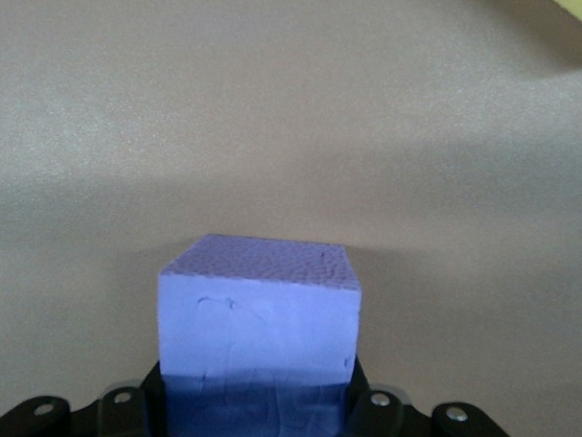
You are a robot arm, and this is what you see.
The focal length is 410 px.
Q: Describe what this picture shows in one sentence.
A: A bluish-purple block sits between the black jaws of a gripper, above or against a plain grey-beige surface, with a bit of something yellow in the top right corner.
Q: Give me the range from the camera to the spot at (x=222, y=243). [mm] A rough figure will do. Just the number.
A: 154
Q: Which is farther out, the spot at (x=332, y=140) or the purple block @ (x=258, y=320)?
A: spot at (x=332, y=140)
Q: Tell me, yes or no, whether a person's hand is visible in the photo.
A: No, no hand is visible.
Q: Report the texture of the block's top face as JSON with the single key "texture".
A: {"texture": "bumpy, pebbled"}
